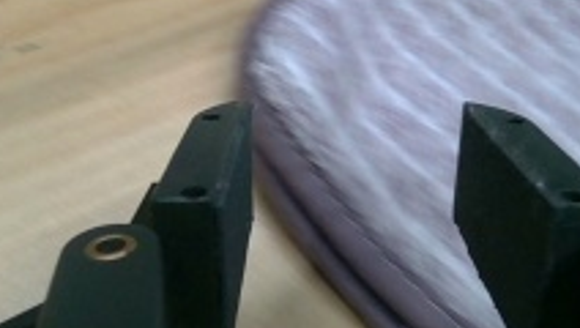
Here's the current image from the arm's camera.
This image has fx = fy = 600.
- Let me know the depth of the doubled hem at (x=362, y=255). (in inches) Tell me briefly.
- Estimated at 5.3 inches.
- Let me know the depth of the spot at (x=532, y=250). (in inches) Tell me briefly.
- Estimated at 3.0 inches.
- Let me know the depth of the spot at (x=102, y=288). (in inches) Tell me briefly.
- Estimated at 2.4 inches.
- Let me know the depth of the spot at (x=466, y=69). (in inches) Tell me briefly.
- Estimated at 7.0 inches.
